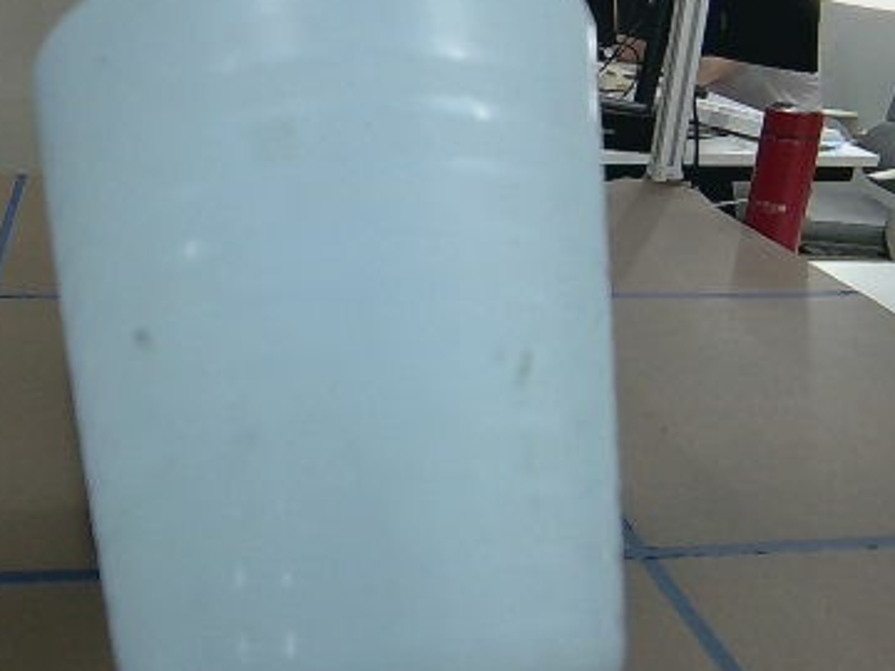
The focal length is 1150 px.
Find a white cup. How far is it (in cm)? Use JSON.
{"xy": [319, 130], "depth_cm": 13.2}
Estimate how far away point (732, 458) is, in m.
0.752
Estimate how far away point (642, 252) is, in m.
1.165
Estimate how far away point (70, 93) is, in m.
0.151
